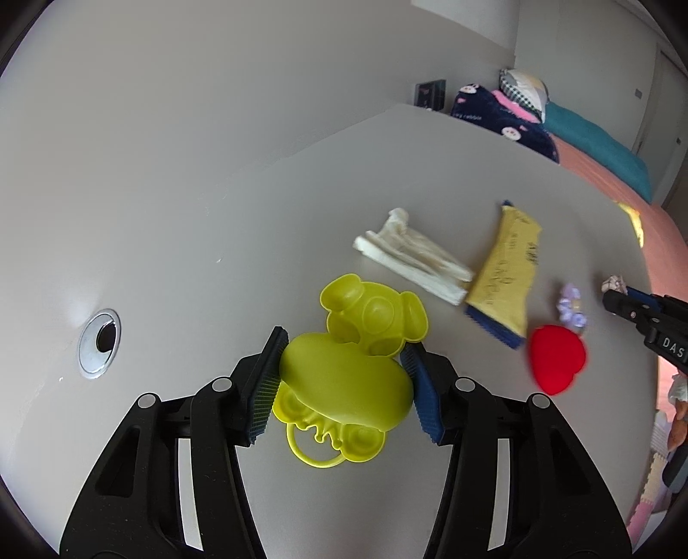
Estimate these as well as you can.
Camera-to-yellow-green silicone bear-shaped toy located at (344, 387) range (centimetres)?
8.3

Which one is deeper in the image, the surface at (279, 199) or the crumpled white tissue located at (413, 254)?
surface at (279, 199)

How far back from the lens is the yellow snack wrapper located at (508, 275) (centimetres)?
14.9

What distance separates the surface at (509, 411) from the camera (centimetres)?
6.5

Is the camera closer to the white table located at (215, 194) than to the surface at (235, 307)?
No.

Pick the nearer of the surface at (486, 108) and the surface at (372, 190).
surface at (372, 190)

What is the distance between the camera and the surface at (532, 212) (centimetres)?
23.2

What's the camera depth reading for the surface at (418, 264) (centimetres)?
14.9

